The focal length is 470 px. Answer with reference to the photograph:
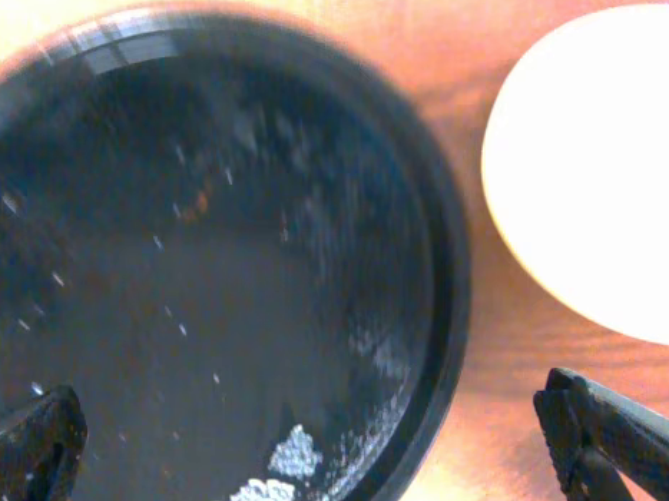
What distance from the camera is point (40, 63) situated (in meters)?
0.304

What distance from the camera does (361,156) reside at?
0.946ft

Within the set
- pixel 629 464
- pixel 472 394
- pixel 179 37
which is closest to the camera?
pixel 629 464

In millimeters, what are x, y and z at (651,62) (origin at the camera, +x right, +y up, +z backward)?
(193, 115, -296)

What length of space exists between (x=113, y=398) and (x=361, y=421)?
0.451 ft

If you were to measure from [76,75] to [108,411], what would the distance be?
0.231 metres

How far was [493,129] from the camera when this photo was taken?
0.269 meters

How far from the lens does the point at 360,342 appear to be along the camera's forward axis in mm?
255

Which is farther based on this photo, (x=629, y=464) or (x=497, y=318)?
(x=497, y=318)

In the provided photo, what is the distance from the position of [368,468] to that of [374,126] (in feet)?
0.634

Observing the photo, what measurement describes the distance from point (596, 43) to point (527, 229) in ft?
0.416

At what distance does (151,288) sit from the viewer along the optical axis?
269 millimetres

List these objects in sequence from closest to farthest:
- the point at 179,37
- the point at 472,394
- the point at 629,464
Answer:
the point at 629,464
the point at 472,394
the point at 179,37

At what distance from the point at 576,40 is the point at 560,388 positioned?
0.263 m

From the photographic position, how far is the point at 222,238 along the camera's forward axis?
27.7cm

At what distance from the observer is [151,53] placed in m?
0.316

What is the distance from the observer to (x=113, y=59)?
1.034 feet

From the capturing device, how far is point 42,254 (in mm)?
277

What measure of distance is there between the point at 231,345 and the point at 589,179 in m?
0.227

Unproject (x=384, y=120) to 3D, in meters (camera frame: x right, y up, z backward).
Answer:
(0.030, 0.079, -0.286)

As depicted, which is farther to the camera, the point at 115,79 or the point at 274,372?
the point at 115,79

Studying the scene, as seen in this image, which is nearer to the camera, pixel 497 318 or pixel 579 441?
pixel 579 441

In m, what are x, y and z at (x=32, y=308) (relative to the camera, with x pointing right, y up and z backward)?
(-0.183, -0.035, -0.267)
